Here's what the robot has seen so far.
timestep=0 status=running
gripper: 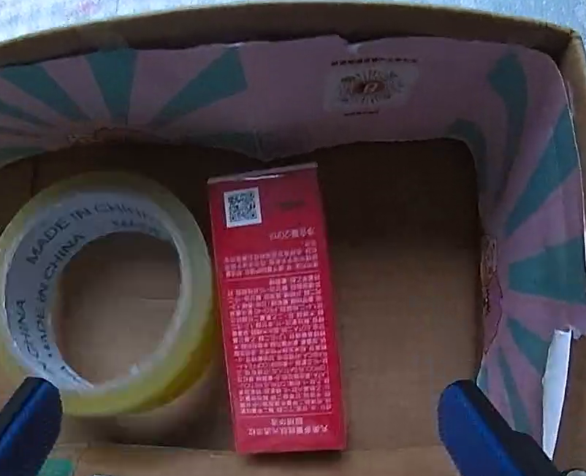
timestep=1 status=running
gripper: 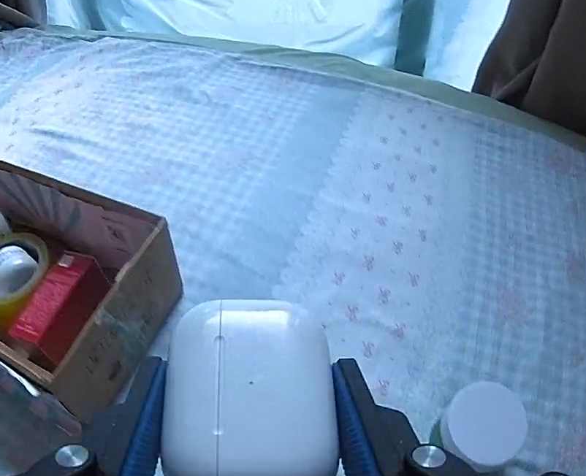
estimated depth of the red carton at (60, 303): 341 millimetres
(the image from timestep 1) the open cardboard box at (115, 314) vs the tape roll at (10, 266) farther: the tape roll
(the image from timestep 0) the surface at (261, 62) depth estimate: 117 millimetres
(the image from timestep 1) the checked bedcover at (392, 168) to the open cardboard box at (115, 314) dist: 357 millimetres
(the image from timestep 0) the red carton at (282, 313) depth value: 150 millimetres
